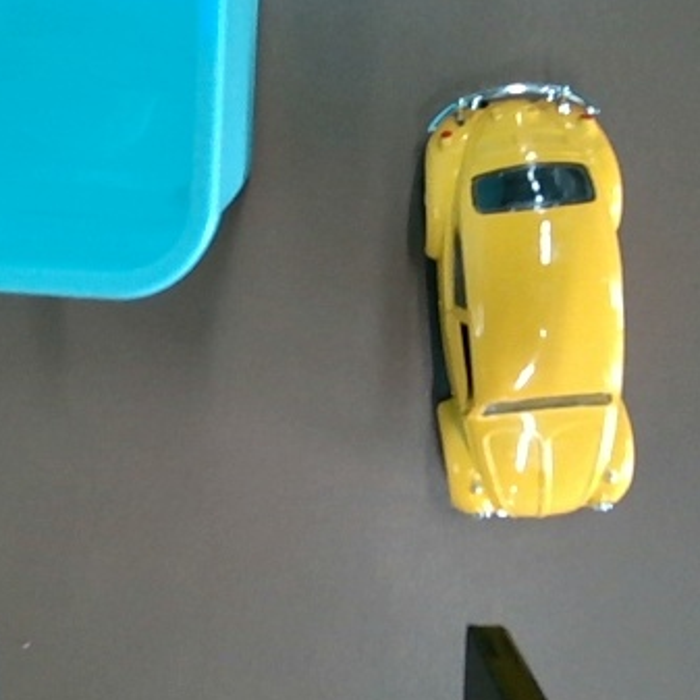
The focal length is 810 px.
**Which way in the frame, right or left, does the yellow beetle car need to be nudged to align with the gripper?**
Left

**would the gripper's fingertips end up beyond the yellow beetle car after going 2 cm forward? (Y/N)**
N

